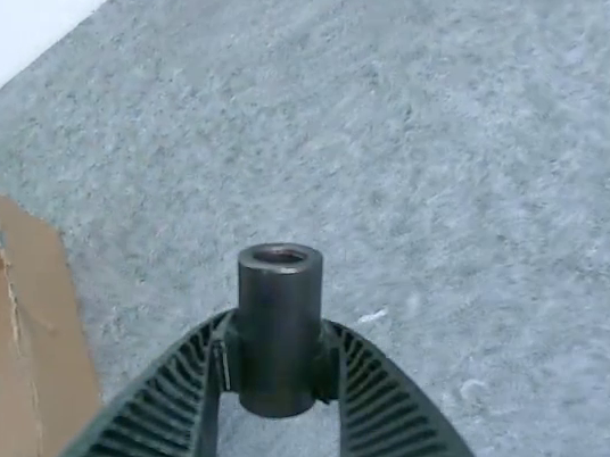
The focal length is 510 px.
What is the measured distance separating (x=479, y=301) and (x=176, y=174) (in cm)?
17.9

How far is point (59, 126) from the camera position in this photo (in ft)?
1.144

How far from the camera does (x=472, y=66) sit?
262mm

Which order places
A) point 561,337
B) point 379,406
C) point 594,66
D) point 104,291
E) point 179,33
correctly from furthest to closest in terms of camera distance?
point 179,33
point 104,291
point 594,66
point 561,337
point 379,406

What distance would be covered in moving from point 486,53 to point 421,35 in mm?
38

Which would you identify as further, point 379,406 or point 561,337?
point 561,337

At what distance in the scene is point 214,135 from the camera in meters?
0.299

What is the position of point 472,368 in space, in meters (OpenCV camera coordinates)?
(0.067, 0.056, 0.203)

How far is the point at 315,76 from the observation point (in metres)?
0.294

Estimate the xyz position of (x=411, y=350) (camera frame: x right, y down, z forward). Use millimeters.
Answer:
(44, 51, 214)

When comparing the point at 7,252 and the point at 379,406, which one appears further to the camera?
the point at 7,252

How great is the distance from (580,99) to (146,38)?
28.0cm

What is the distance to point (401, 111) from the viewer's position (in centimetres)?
26.5

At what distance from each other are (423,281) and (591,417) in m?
0.079

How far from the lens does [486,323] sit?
8.21 inches

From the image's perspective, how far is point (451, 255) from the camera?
0.225 m

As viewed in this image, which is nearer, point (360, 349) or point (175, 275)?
point (360, 349)

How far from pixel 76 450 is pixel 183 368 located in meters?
0.026

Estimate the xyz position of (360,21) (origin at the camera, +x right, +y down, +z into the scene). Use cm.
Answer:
(3.2, -12.1, 30.1)

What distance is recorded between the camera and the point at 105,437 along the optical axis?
8.2 centimetres

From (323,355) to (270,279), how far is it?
0.024m

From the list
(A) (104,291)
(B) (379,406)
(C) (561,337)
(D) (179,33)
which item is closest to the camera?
(B) (379,406)

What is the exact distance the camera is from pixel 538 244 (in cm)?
21.5
